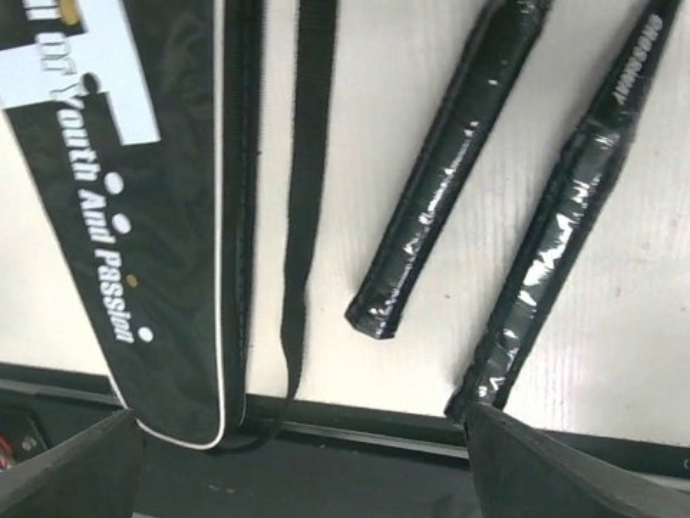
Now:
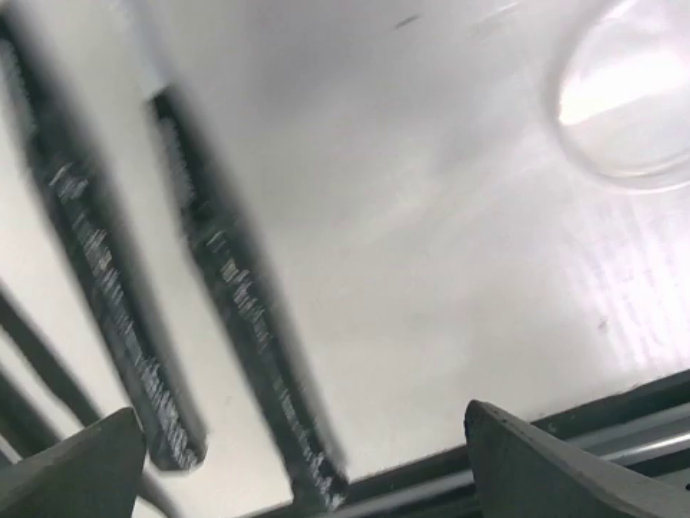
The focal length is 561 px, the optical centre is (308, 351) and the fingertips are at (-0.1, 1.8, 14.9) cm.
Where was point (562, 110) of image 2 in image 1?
out of view
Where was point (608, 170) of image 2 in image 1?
out of view
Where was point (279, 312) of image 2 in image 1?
[582, 240]
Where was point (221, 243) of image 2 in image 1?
[607, 152]
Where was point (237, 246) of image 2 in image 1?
[613, 164]
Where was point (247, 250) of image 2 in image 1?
[611, 172]
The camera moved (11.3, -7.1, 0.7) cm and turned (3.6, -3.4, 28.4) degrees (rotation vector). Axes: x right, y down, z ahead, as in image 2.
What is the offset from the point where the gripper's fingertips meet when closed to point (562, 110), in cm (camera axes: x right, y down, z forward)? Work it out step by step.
In image 1: out of view, so can't triangulate
Depth: about 18.0 cm
Right of the camera = (x - centre x) * depth / focal length = (562 - 308) * 18.0 / 561 = 8.1 cm
Down from the camera = (y - centre y) * depth / focal length = (110 - 351) * 18.0 / 561 = -7.7 cm
Offset = (right, down, depth) - fingertips = (8.1, -7.7, 18.0) - (-0.1, 1.8, 14.9) = (8.2, -9.5, 3.1) cm
Would closing now pinch that exact spot? no
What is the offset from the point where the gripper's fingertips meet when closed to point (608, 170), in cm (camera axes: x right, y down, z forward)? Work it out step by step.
In image 1: out of view, so can't triangulate
Depth: about 19.0 cm
Right of the camera: about 10.3 cm
Down from the camera: about -6.2 cm
Offset = (right, down, depth) - fingertips = (10.3, -6.2, 19.0) - (-0.1, 1.8, 14.9) = (10.4, -8.0, 4.1) cm
Would closing now pinch that exact spot? no
